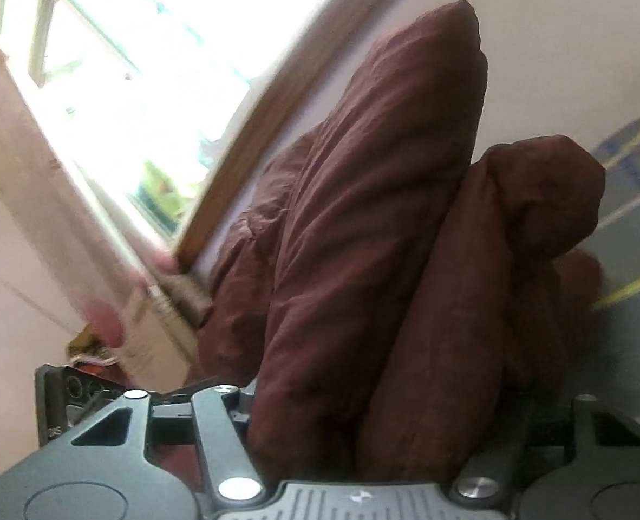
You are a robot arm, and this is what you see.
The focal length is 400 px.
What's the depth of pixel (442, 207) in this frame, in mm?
85 mm
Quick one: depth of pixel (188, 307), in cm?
96.6 cm
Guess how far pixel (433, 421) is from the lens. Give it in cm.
7.0 cm
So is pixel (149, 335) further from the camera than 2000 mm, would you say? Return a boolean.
false
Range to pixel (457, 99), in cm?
8.6 cm
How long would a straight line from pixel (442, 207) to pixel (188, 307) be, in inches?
37.7 in
